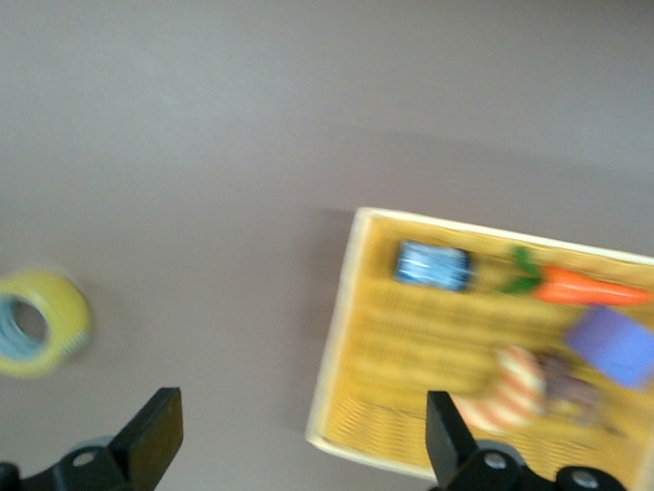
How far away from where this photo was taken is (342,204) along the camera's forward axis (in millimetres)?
479

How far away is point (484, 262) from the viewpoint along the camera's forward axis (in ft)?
1.576

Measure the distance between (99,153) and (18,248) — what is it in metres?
0.156

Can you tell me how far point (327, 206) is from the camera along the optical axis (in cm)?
48.0

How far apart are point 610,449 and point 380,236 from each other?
0.390m

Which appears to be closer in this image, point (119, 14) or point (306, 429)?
point (119, 14)

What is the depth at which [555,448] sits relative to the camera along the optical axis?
51.0cm

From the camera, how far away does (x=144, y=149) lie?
480mm

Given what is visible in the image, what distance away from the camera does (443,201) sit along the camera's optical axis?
0.474 meters

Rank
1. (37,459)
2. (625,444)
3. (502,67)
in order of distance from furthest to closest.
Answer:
(37,459) → (625,444) → (502,67)

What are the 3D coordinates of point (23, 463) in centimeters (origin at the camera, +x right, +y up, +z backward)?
(-40.4, -29.0, -55.7)

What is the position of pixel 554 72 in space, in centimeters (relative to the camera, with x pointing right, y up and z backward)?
(24.9, 18.9, -44.7)

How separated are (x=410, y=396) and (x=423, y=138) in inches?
12.30

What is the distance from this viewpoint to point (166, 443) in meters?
0.136

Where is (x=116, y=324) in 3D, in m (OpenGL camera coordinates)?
(-0.260, -0.098, -0.517)

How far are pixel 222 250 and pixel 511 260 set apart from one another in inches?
13.22

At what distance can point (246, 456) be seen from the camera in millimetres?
540

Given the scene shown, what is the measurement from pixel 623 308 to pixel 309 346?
0.380 metres

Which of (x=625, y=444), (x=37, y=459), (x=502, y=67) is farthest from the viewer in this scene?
(x=37, y=459)

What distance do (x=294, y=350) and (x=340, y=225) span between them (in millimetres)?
164

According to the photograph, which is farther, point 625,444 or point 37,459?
point 37,459

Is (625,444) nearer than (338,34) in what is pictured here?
No

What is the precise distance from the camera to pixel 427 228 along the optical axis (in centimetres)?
42.1
